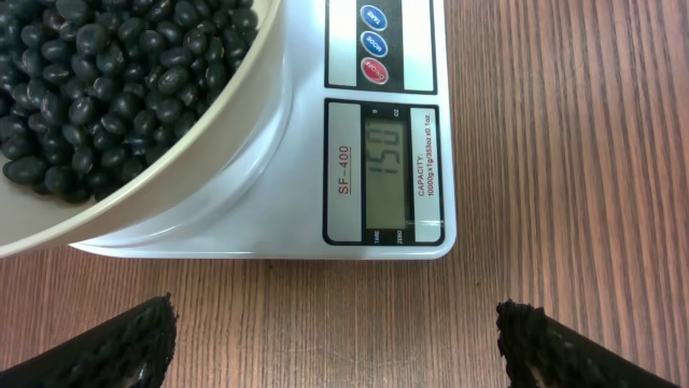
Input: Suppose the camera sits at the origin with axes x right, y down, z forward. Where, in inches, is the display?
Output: (0.8, -1.2, 6.5)
